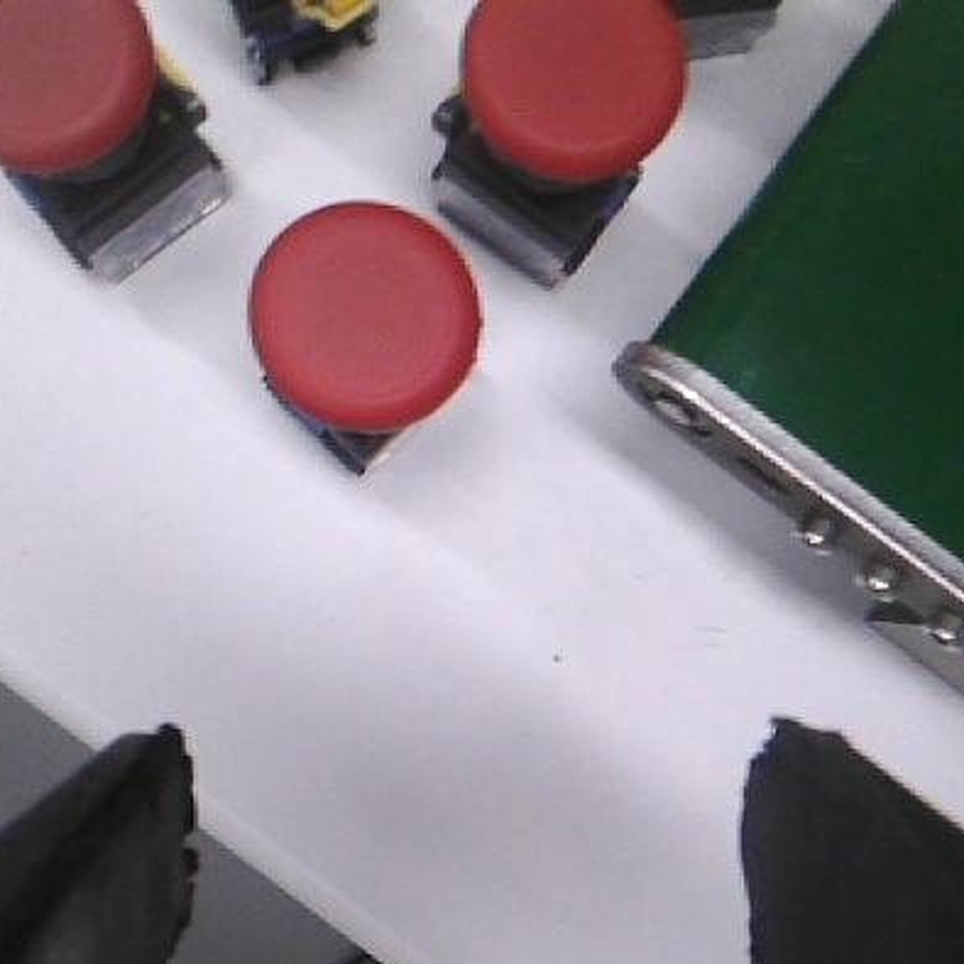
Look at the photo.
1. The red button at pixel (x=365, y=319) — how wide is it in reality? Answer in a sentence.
It's about 4 cm across.
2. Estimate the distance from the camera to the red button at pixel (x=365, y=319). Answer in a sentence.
I'd say 20 cm.
